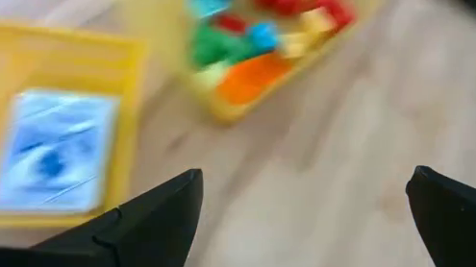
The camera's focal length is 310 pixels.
> With 7.3 inches more along my pointing direction, would I still be short of the blue-white card box @ column 53, row 152? (Y/N)
N
> I need to center on the blue-white card box @ column 53, row 152. Shift left or right?
Left
